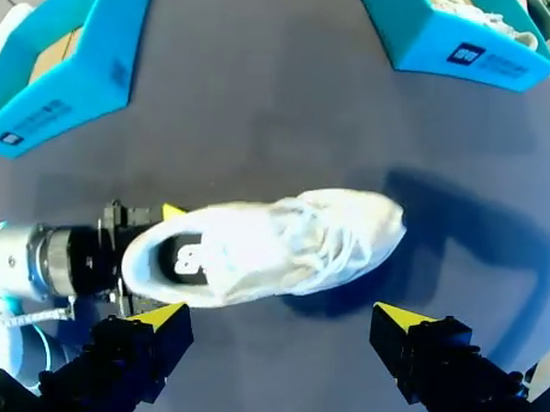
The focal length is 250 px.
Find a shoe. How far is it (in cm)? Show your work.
Position in the image: (265, 250)
Endpoints: (257, 203), (270, 296)
Size in the image = √((270 - 257)² + (296 - 203)²) = 94 px
Actual size ≈ 8.0 cm
Distance from the camera = focal length · actual size / size in the image = 250 · 8.0 / 94 = 21.3 cm
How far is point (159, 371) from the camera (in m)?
0.070
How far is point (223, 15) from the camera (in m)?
0.316
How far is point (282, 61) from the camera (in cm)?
31.1
